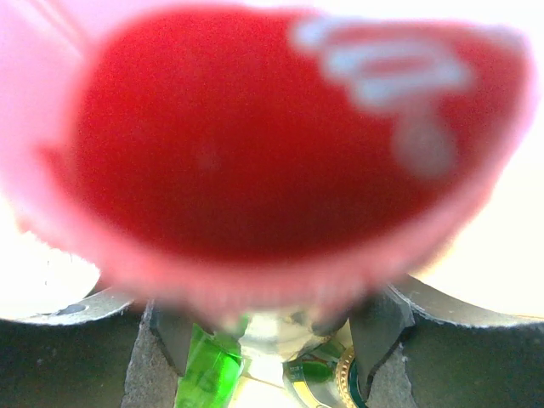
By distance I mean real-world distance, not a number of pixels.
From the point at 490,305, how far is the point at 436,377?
0.301m

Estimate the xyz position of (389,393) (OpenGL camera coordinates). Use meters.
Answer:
(0.030, -0.050, -0.088)

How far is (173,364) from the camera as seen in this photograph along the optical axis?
101 mm

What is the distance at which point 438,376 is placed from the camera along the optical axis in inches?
2.52

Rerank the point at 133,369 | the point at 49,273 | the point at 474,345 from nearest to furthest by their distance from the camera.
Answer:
the point at 474,345
the point at 133,369
the point at 49,273

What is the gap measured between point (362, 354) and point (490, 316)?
0.055 metres

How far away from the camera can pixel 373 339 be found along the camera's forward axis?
102mm

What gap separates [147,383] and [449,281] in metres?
0.307

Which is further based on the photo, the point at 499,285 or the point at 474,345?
the point at 499,285

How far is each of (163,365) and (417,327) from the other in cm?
6.8

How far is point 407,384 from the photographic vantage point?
76 mm

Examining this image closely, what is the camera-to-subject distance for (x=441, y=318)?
65 mm

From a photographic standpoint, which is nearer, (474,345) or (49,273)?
(474,345)

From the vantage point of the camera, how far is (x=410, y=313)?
0.075m

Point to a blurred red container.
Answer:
(272, 144)

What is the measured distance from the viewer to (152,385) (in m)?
0.085

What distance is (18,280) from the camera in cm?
30.5

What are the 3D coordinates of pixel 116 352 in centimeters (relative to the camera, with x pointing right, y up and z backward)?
(-3.2, -2.9, -6.6)
